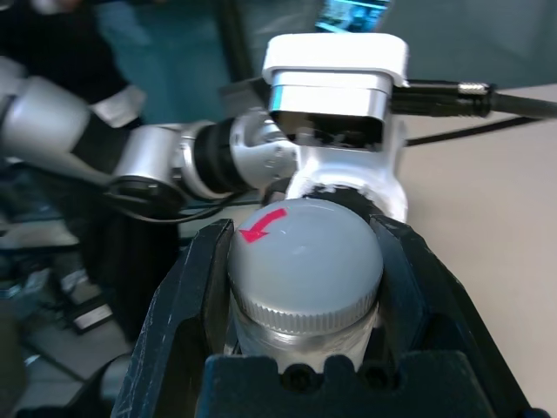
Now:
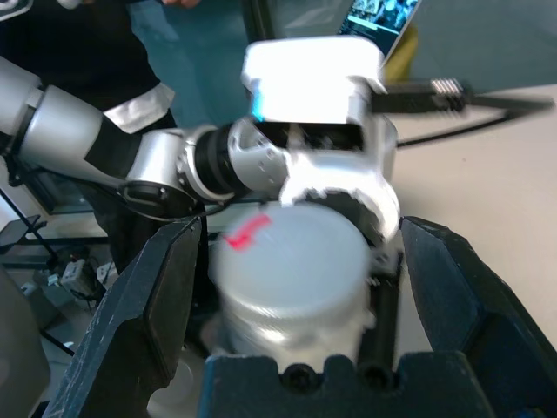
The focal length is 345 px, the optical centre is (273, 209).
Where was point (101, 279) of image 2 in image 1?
[68, 289]
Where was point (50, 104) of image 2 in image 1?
[35, 94]
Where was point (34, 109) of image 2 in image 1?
[12, 98]
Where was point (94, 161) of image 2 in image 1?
[81, 154]
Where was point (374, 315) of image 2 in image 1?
hidden
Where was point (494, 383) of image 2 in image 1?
on the gripper
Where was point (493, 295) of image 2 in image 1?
on the gripper
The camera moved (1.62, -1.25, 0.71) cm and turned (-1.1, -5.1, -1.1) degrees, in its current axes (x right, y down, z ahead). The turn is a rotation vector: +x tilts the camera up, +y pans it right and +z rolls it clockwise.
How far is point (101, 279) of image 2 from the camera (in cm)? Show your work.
Match in image 1: (68, 289)
Lens distortion: small
With the camera's turn undone = (68, 289) rotated by (1.1, 5.1, 1.1) degrees = (107, 275)
Parallax in x = 107 - 101 = 6 px, too small to triangulate
Depth ~ 122.8 cm
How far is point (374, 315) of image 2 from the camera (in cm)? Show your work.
Match in image 1: hidden, so can't triangulate
Depth ~ 15.2 cm
